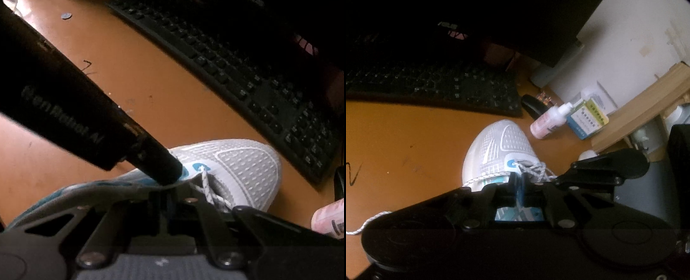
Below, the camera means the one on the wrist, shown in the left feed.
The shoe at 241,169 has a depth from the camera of 191 millimeters.
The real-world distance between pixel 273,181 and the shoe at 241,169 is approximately 37 millimeters.
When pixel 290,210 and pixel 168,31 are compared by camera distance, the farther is pixel 168,31.
